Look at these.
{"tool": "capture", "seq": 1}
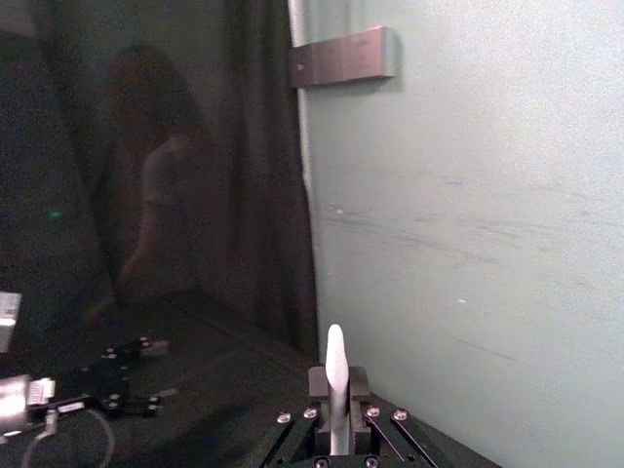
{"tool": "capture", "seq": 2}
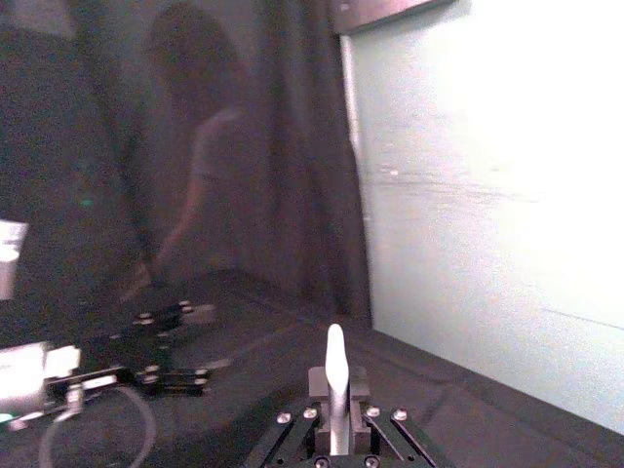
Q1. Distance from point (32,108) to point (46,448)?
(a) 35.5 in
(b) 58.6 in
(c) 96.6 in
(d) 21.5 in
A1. (d) 21.5 in

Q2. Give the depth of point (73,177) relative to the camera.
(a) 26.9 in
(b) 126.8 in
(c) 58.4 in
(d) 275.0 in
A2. (a) 26.9 in

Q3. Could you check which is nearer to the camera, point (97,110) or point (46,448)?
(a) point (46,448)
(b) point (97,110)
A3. (a) point (46,448)

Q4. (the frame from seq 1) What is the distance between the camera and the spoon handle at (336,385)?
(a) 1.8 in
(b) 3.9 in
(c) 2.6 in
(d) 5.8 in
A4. (d) 5.8 in

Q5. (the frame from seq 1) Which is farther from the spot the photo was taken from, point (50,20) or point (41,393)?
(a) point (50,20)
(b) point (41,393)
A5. (a) point (50,20)

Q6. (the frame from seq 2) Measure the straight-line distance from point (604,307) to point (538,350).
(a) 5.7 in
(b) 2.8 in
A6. (a) 5.7 in

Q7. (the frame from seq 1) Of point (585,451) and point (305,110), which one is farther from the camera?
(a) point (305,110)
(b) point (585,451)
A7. (a) point (305,110)

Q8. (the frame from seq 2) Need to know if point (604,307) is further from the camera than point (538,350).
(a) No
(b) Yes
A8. (a) No

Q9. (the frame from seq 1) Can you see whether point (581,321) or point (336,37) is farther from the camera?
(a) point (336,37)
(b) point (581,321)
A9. (a) point (336,37)

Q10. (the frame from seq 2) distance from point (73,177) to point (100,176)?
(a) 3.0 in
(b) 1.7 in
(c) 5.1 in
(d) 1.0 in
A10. (b) 1.7 in

